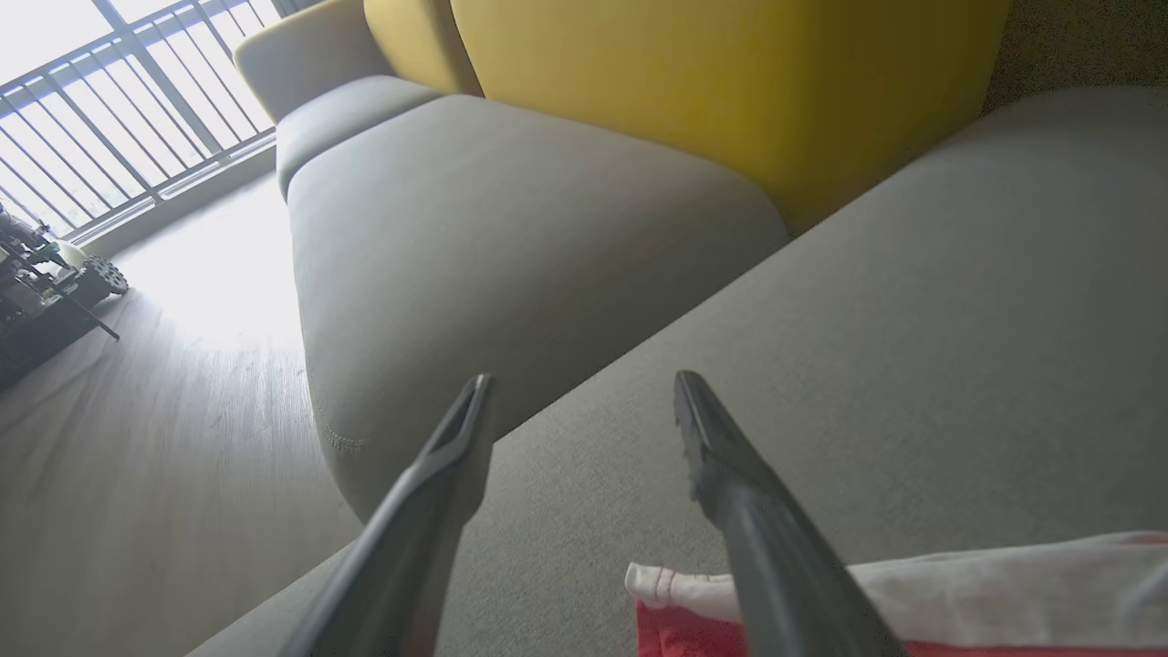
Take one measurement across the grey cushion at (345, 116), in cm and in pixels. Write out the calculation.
True size: about 48.7 cm
Endpoints: (277, 161), (403, 79)
Size in pixels = sqrt((403 - 277)^2 + (161 - 79)^2) = 150 px
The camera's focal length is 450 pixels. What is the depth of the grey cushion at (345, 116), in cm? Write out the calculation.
Depth = focal length * true size / size in pixels = 450 * 48.7 / 150 = 146.1 cm
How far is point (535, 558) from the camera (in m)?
0.24
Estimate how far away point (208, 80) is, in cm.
227.2
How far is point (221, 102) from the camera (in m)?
2.34
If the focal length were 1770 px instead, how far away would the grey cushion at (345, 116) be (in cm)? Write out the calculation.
Depth = focal length * true size / size in pixels = 1770 * 48.7 / 150 = 574.7 cm
